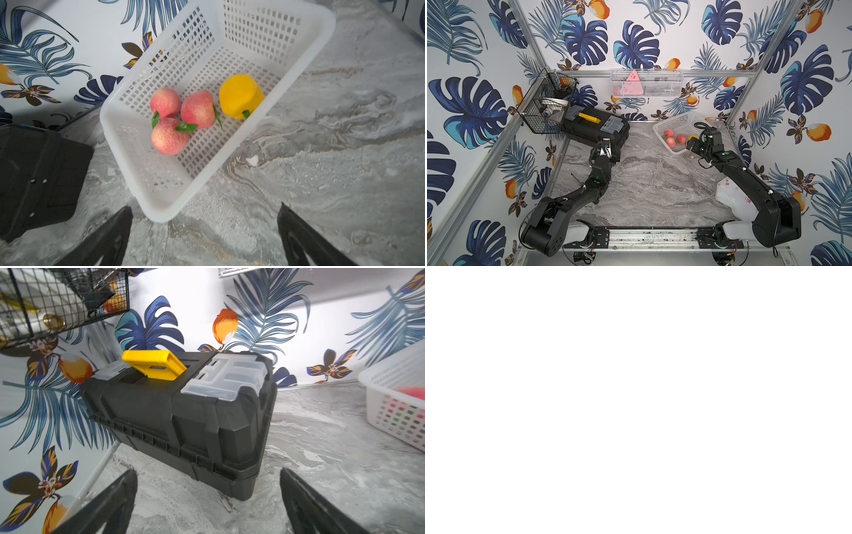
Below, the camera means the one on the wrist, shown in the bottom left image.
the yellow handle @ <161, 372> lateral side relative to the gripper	left
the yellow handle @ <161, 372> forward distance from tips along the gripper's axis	20.5 centimetres
